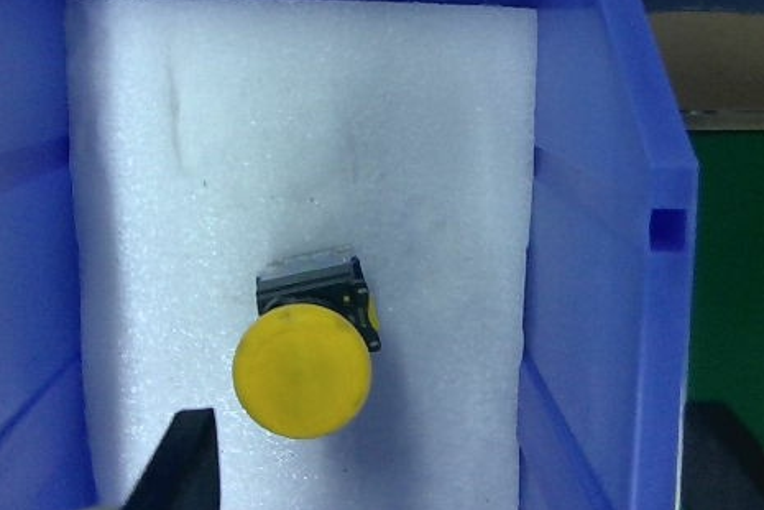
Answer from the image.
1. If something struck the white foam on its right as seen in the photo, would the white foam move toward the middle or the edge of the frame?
the edge
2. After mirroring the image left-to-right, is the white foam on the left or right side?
right
